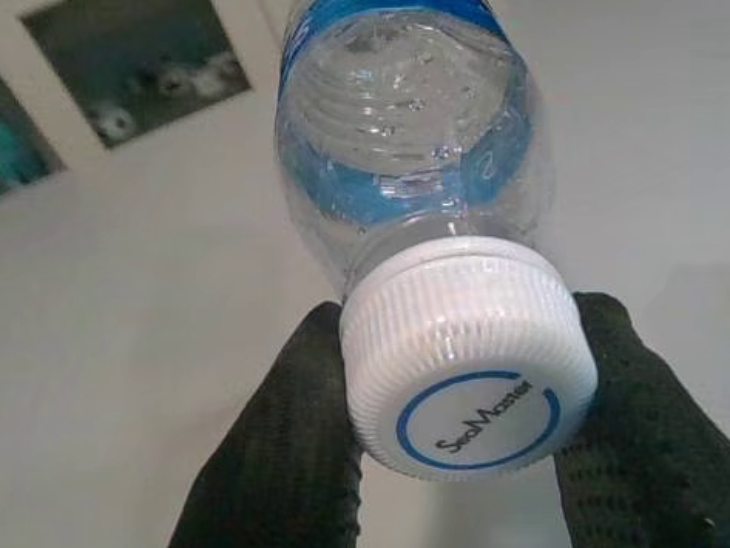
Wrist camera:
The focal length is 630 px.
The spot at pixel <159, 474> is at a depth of 22 centimetres.
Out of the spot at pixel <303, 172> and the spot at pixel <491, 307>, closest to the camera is the spot at pixel <491, 307>.
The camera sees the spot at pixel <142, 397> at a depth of 26 centimetres.
